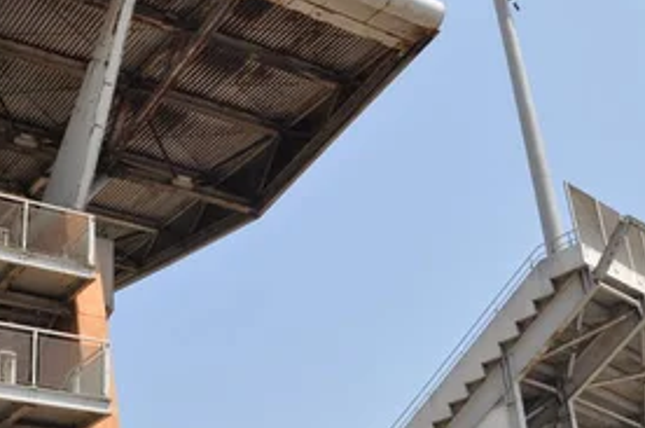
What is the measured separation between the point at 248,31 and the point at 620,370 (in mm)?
14523

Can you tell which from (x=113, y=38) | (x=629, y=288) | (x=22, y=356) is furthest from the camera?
(x=629, y=288)

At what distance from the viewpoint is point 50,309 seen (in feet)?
73.9

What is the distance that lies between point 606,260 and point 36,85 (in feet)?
50.4

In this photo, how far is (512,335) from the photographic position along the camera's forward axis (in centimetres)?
2878

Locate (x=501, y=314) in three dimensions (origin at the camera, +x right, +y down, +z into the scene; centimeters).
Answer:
(466, 265, 2918)

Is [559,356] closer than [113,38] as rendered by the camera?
No

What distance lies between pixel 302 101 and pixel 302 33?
8.83 feet

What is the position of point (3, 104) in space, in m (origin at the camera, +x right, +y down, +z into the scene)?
(-8.76, -3.04, 28.65)

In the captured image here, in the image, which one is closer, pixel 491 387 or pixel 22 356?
pixel 22 356

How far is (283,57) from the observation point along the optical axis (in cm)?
2845

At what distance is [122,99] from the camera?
28825 mm

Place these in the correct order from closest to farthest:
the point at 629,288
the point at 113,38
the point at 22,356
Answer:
the point at 22,356
the point at 113,38
the point at 629,288

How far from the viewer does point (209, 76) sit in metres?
28.7

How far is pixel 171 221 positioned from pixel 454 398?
10784 millimetres

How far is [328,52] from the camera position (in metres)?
28.6

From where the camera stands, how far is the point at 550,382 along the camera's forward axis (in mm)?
30374

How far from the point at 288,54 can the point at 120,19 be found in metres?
5.85

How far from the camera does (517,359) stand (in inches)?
1135

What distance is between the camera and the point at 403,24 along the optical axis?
2711 centimetres

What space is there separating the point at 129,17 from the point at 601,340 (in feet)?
50.4

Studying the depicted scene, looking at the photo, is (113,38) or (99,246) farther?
(99,246)

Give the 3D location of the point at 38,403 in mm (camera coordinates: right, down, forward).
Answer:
(-5319, 3564, 19628)
